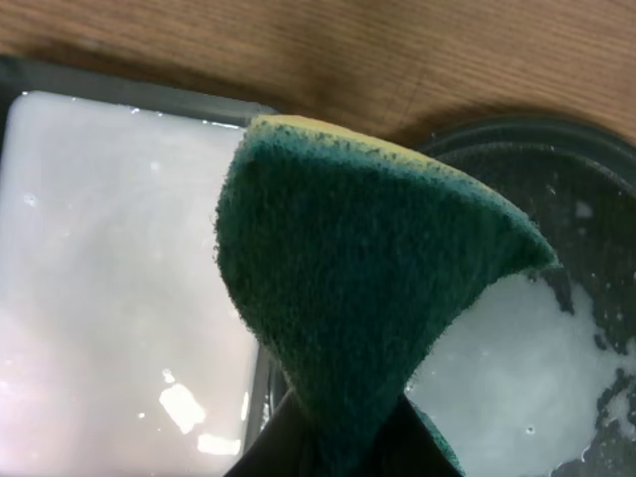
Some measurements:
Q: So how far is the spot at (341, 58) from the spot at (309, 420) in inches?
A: 10.8 inches
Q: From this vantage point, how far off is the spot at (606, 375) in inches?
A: 12.5 inches
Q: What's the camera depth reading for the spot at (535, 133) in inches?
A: 11.7 inches
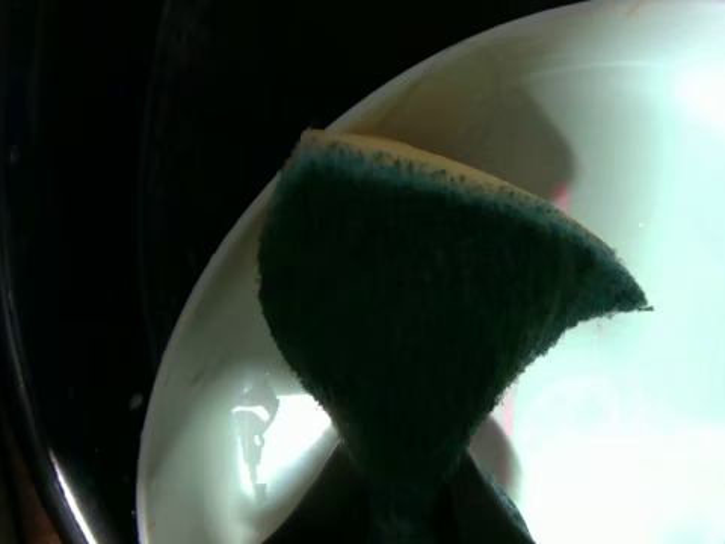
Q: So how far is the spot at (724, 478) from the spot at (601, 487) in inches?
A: 1.6 inches
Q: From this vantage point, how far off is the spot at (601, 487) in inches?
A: 4.9 inches
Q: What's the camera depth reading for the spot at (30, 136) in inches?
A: 3.3 inches
